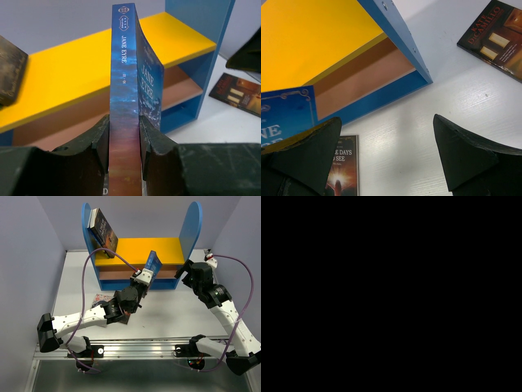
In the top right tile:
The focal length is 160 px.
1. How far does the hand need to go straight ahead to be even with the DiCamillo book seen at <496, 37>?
10.2 inches
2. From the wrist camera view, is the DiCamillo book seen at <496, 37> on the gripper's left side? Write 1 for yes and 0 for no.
0
